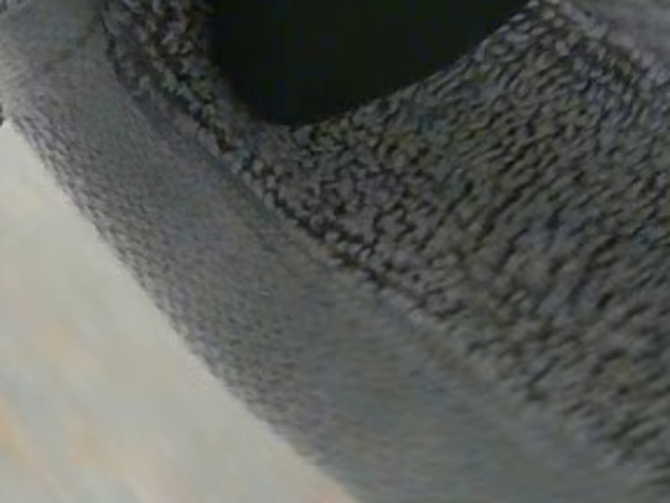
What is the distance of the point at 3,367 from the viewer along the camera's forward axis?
0.547m

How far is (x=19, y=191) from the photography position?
0.577 meters

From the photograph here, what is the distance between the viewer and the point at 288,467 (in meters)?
0.537

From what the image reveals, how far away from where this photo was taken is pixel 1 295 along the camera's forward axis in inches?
21.99

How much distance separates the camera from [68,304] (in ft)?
1.831

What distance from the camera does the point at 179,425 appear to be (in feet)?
1.773

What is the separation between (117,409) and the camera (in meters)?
0.542

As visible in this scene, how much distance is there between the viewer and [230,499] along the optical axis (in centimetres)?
53.0

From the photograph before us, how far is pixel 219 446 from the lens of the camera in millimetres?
538
